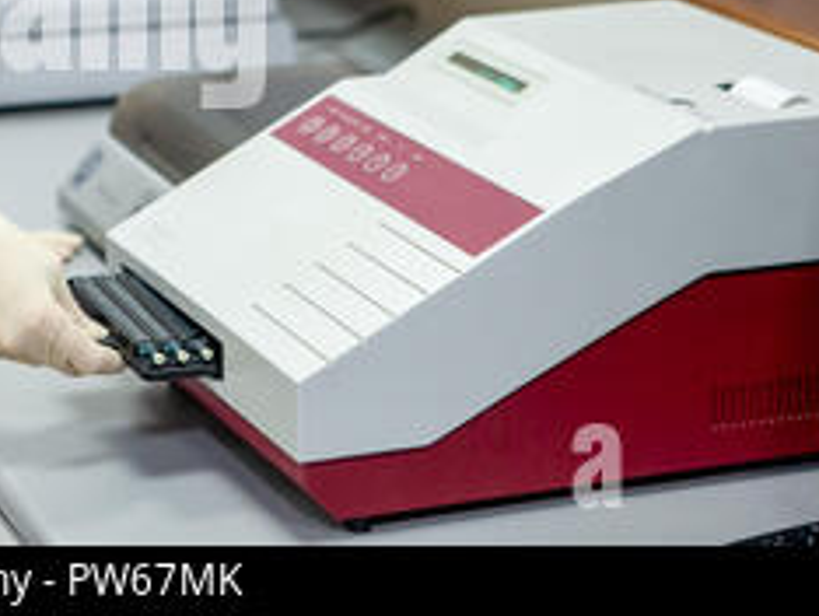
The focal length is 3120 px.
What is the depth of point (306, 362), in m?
1.736
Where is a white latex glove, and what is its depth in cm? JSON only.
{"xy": [1, 285], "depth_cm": 190.0}
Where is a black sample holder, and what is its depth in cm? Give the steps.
Position in the image: (148, 327)
Endpoints: (75, 278), (218, 376)
Apparent span = √((218 - 75)² + (376 - 278)²) = 173 px
Physical span ≈ 10.3 cm
Distance = focal length · physical span / apparent span = 3120 · 10.3 / 173 = 185.8 cm
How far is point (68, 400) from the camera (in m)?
1.938
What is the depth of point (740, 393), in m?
1.818
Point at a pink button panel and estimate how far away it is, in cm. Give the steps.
Position in the image: (407, 176)
Endpoints: (295, 117), (516, 229)
Apparent span = √((516 - 295)² + (229 - 117)²) = 248 px
Physical span ≈ 14.5 cm
Distance = focal length · physical span / apparent span = 3120 · 14.5 / 248 = 182.4 cm
